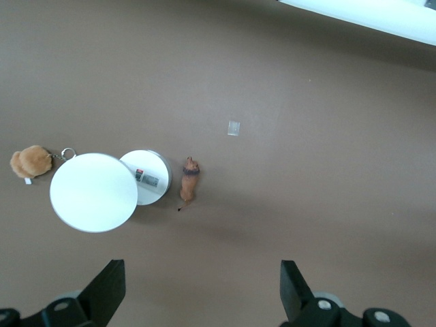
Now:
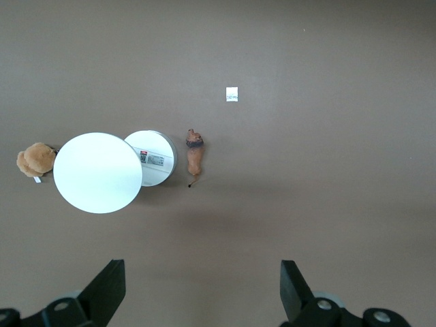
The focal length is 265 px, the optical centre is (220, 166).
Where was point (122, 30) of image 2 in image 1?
[138, 52]
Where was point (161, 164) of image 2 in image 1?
[155, 185]
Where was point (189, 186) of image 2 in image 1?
[179, 210]
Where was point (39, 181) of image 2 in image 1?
[29, 183]
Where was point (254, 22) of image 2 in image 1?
[264, 65]
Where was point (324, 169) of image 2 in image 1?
[310, 212]
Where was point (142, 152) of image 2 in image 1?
[137, 171]
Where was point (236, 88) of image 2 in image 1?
[238, 124]
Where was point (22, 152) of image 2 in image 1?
[18, 153]
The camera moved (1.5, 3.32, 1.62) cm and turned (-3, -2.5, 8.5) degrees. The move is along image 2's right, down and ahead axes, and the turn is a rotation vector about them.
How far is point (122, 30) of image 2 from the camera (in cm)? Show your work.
Same point in image 1: (138, 52)
Lens distortion: small
With the camera's turn undone = (138, 52) rotated by (3, 2.5, -8.5) degrees = (132, 50)
Parallax in y = 50 − 30 = 20 px
Pixels from centre = 50 − 166 = -116 px
Depth = (focal length × move down − pixels from centre × move ahead) ÷ parallax = (265 × 3.32 − (-116) × 1.62) ÷ 20 = (879.8 − (-187.92)) ÷ 20 = 1067.72 ÷ 20 = 53.4 cm
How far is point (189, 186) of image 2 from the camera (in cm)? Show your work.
Same point in image 1: (179, 210)
Lens distortion: small
With the camera's turn undone = (179, 210) rotated by (3, 2.5, -8.5) degrees = (197, 200)
Parallax in y = 200 − 186 = 14 px
Pixels from centre = 200 − 166 = 34 px
Depth = (focal length × move down − pixels from centre × move ahead) ÷ parallax = (265 × 3.32 − 34 × 1.62) ÷ 14 = (879.8 − 55.08) ÷ 14 = 824.72 ÷ 14 = 58.9 cm
